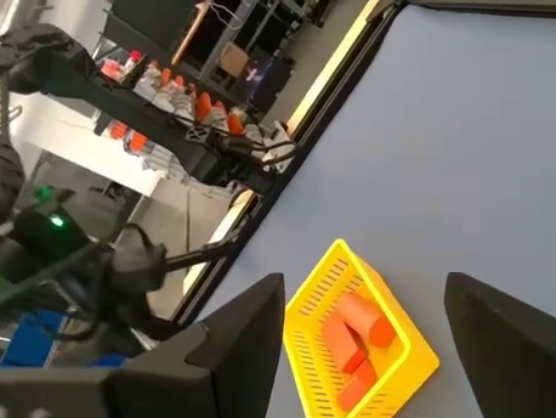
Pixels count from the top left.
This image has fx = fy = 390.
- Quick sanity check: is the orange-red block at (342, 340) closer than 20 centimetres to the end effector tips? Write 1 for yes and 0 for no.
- 0
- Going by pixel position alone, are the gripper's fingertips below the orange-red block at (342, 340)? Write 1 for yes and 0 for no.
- 0
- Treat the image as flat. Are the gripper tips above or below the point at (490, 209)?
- below
